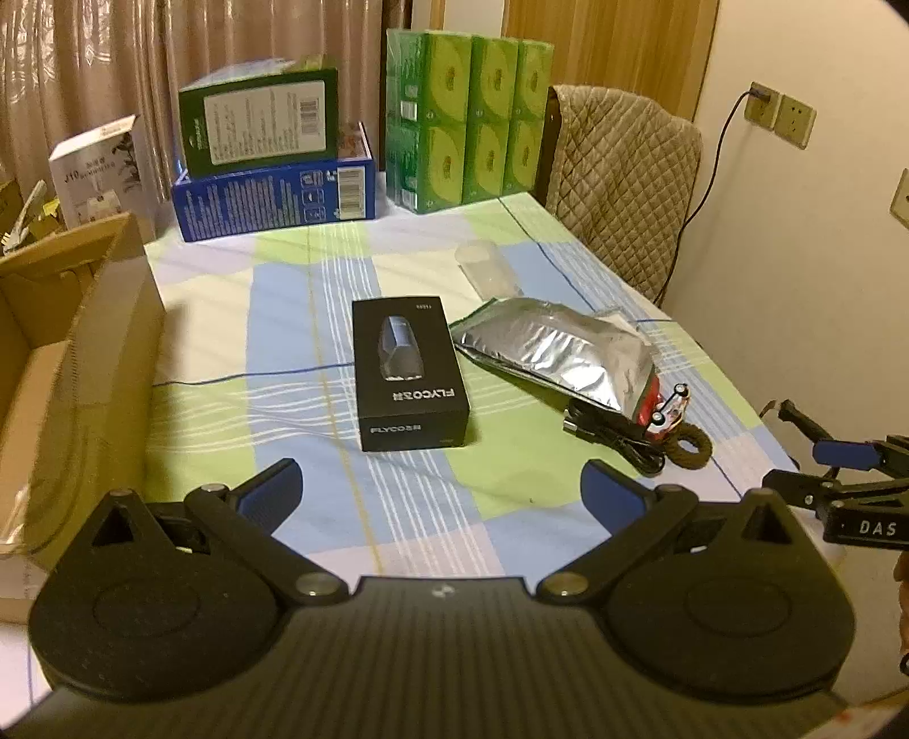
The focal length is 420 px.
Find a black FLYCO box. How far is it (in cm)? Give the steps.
Pixel: (412, 398)
Opposite edges: (355, 376), (458, 369)
Size in the image = √((458 - 355)² + (376 - 369)²) = 103 px
Physical size ≈ 7.7 cm
Depth = focal length × physical size / size in the image = 420 × 7.7 / 103 = 31.4 cm
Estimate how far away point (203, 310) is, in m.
0.404
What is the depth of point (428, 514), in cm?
27.4
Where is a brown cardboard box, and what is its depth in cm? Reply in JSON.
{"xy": [112, 316], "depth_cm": 24.8}
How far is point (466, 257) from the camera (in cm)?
48.8
